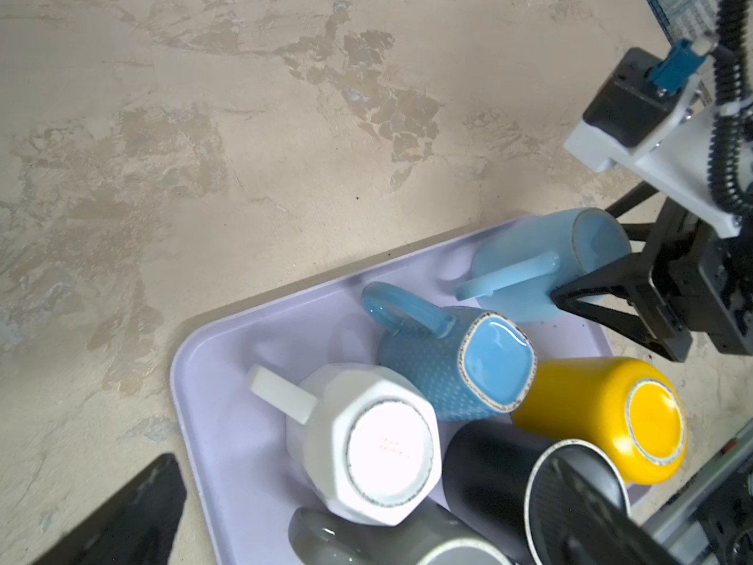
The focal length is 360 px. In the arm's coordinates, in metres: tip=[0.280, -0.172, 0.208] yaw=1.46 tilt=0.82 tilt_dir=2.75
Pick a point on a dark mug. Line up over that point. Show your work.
Dark mug: pixel (495, 460)
Spot straight below the gripper: (316, 441)
Offset right in the image ~ 0.129 m
Offset up in the image ~ -0.020 m
Image right, in the arm's axes = (cos(yaw), sin(yaw)) = (cos(1.46), sin(1.46)) = (0.111, 0.994)
Image up, in the arm's axes = (-sin(yaw), cos(yaw)) = (-0.994, 0.111)
Move = offset right * image right + offset up * image up = 0.129 * (0.111, 0.994) + (-0.020) * (-0.994, 0.111) = (0.034, 0.126) m
Goal = tip + move = (0.280, -0.172) + (0.034, 0.126) = (0.314, -0.046) m
Length of the move = sqrt(0.034**2 + 0.126**2) = 0.131 m
Lined up before moving (within 0.02 m)? 0.131 >= 0.02, so no
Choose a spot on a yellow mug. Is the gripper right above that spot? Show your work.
Yellow mug: pixel (609, 402)
Spot straight below the gripper: (316, 441)
Offset right in the image ~ 0.198 m
Offset up in the image ~ 0.015 m
Image right, in the arm's axes = (cos(yaw), sin(yaw)) = (cos(1.46), sin(1.46)) = (0.111, 0.994)
Image up, in the arm's axes = (-sin(yaw), cos(yaw)) = (-0.994, 0.111)
Move = offset right * image right + offset up * image up = 0.198 * (0.111, 0.994) + 0.015 * (-0.994, 0.111) = (0.007, 0.198) m
Goal = tip + move = (0.280, -0.172) + (0.007, 0.198) = (0.287, 0.026) m
Length of the move = sqrt(0.007**2 + 0.198**2) = 0.198 m
Lined up (within 0.02 m)? 0.198 >= 0.02, so no
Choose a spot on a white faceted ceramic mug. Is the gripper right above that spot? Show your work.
White faceted ceramic mug: pixel (363, 439)
Spot straight below the gripper: (316, 441)
Offset right in the image ~ 0.020 m
Offset up in the image ~ 0.000 m
Image right, in the arm's axes = (cos(yaw), sin(yaw)) = (cos(1.46), sin(1.46)) = (0.111, 0.994)
Image up, in the arm's axes = (-sin(yaw), cos(yaw)) = (-0.994, 0.111)
Move = offset right * image right + offset up * image up = 0.020 * (0.111, 0.994) + 0.000 * (-0.994, 0.111) = (0.002, 0.020) m
Goal = tip + move = (0.280, -0.172) + (0.002, 0.020) = (0.282, -0.152) m
Length of the move = sqrt(0.002**2 + 0.020**2) = 0.02010 m
Lined up (within 0.02 m)? 0.02010 >= 0.02, so no
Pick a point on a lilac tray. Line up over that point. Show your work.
Lilac tray: pixel (314, 328)
Spot straight below the gripper: (316, 441)
Offset right in the image ~ 0.010 m
Offset up in the image ~ 0.067 m
Image right, in the arm's axes = (cos(yaw), sin(yaw)) = (cos(1.46), sin(1.46)) = (0.111, 0.994)
Image up, in the arm's axes = (-sin(yaw), cos(yaw)) = (-0.994, 0.111)
Move = offset right * image right + offset up * image up = 0.010 * (0.111, 0.994) + 0.067 * (-0.994, 0.111) = (-0.065, 0.017) m
Goal = tip + move = (0.280, -0.172) + (-0.065, 0.017) = (0.215, -0.155) m
Length of the move = sqrt((-0.065)**2 + 0.017**2) = 0.067 m
Lined up before moving (within 0.02 m)? 0.067 >= 0.02, so no
